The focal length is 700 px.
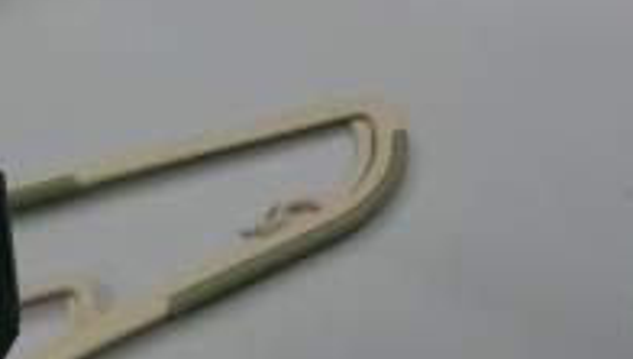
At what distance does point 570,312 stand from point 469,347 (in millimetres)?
35

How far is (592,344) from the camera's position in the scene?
0.220 m

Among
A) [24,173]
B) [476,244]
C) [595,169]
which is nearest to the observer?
[476,244]

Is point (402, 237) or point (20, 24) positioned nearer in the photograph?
point (402, 237)

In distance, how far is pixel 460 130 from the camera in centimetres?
29.8

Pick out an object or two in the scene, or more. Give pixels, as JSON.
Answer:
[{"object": "hanger", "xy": [247, 279]}]

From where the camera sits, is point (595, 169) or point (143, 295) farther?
point (595, 169)

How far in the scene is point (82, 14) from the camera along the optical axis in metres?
0.397

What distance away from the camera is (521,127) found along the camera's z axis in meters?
0.296

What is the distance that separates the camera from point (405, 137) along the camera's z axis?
287mm

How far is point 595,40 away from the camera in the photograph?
1.115 feet

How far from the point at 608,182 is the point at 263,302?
13.7cm

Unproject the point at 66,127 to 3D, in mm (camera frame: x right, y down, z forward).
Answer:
(-116, -24, 318)

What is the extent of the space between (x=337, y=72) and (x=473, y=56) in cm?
6.4

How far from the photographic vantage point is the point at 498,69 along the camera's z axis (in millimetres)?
328

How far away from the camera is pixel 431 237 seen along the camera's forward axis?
25.6cm

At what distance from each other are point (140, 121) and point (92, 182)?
47 millimetres

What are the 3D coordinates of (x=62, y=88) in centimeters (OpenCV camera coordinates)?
(-12.7, -4.5, 34.2)
